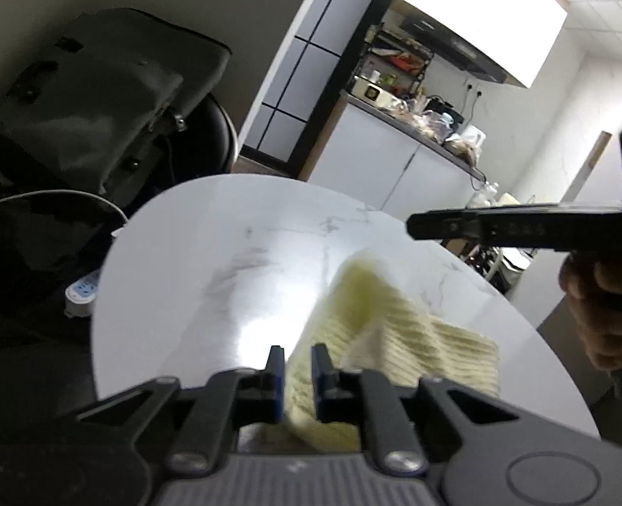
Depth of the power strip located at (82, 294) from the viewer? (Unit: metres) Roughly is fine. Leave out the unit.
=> 0.46
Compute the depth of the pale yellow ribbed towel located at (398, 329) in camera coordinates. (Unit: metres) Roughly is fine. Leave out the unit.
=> 0.26
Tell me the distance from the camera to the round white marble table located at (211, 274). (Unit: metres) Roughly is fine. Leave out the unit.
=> 0.24
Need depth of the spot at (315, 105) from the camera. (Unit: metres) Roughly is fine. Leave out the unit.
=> 2.45
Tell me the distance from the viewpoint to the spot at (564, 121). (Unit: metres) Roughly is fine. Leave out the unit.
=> 2.21
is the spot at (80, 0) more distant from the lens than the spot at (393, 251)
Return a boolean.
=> True
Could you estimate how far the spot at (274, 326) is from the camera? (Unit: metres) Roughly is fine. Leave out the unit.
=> 0.23
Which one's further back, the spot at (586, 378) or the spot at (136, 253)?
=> spot at (586, 378)
